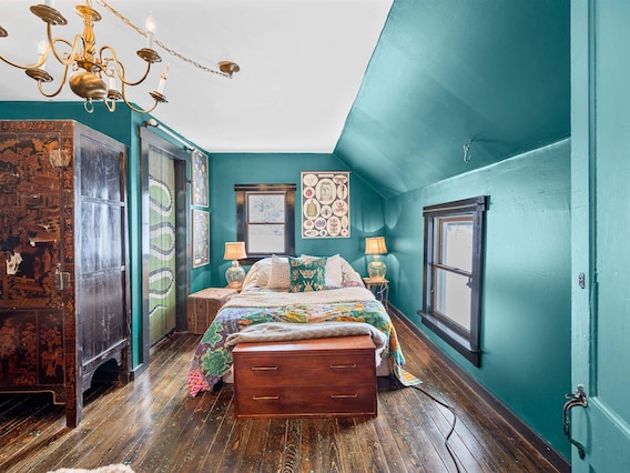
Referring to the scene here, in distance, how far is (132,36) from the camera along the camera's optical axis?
6.36ft

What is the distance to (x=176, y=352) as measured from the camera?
3.57 meters

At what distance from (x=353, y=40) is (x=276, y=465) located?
2.55 m

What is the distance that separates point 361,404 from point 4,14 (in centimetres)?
318

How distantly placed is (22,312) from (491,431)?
10.7 ft

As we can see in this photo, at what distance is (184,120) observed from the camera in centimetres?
350

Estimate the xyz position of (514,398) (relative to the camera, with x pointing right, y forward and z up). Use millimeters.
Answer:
(1315, 2177, -1066)

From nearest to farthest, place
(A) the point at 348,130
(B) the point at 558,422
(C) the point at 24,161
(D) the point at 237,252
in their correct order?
1. (B) the point at 558,422
2. (C) the point at 24,161
3. (A) the point at 348,130
4. (D) the point at 237,252

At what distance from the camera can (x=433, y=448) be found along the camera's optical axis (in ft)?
6.58

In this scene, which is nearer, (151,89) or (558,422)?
(558,422)

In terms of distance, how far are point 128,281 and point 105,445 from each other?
1.28 m

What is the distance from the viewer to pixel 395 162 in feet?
12.1

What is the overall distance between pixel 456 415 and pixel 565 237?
1423 mm

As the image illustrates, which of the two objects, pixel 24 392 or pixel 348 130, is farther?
pixel 348 130

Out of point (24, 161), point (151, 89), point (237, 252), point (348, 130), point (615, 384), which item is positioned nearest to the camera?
point (615, 384)

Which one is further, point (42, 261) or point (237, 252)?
point (237, 252)

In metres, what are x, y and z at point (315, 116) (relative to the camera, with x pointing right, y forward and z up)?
(0.00, 3.38, 1.25)

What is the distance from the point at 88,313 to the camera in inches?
93.8

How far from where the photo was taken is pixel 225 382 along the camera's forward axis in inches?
113

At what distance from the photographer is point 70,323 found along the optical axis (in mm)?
2209

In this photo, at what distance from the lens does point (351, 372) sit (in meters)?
2.33

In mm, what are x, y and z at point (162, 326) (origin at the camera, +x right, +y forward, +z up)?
(-1834, 3899, -1085)

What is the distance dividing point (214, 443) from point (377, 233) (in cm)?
389
